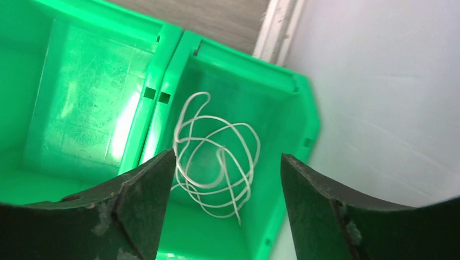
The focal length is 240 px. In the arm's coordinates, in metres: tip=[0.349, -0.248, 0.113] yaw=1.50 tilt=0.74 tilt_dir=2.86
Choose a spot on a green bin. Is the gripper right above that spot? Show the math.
Green bin: pixel (87, 51)
Spot straight below the gripper: (210, 132)
Error right in the image ≈ -0.113 m
Error up in the image ≈ 0.077 m
Image right, in the arm's axes = (cos(yaw), sin(yaw)) = (cos(1.50), sin(1.50)) = (0.071, 0.997)
Image up, in the arm's axes = (-sin(yaw), cos(yaw)) = (-0.997, 0.071)
Move = error right × image right + error up × image up = -0.113 × (0.071, 0.997) + 0.077 × (-0.997, 0.071) = (-0.085, -0.107) m
Target = tip + move = (0.349, -0.248) + (-0.085, -0.107) = (0.264, -0.355) m
Length of the move = √((-0.085)² + (-0.107)²) = 0.137 m
Lined up (within 0.02 m)? 0.137 ≥ 0.02, so no
